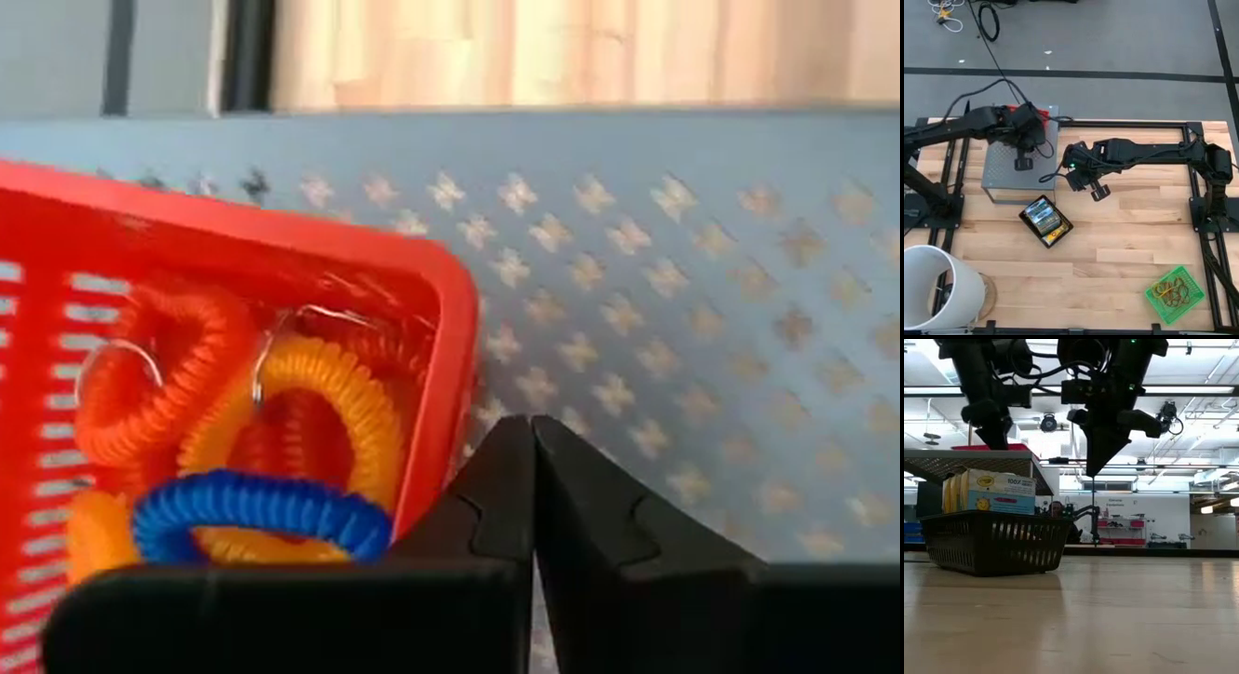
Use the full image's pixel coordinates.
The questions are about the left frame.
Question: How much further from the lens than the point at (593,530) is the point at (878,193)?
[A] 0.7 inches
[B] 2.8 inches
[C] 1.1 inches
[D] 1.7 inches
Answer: D

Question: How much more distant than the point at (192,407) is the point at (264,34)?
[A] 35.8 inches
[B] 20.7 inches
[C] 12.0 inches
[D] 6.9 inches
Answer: D

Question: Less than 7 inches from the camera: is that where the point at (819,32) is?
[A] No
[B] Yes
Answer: A

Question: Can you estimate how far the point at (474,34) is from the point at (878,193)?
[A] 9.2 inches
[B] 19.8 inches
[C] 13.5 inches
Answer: A

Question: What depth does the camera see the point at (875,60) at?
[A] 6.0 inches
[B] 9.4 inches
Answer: B

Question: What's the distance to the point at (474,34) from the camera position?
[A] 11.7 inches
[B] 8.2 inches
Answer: A

